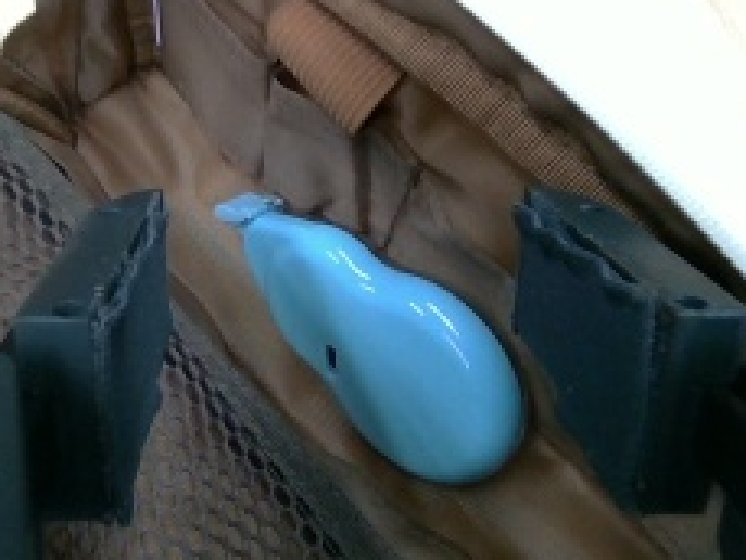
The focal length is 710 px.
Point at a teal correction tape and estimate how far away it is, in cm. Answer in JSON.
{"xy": [405, 356], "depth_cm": 15.1}
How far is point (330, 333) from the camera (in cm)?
16.2
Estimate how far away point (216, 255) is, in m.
0.197
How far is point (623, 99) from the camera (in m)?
0.216
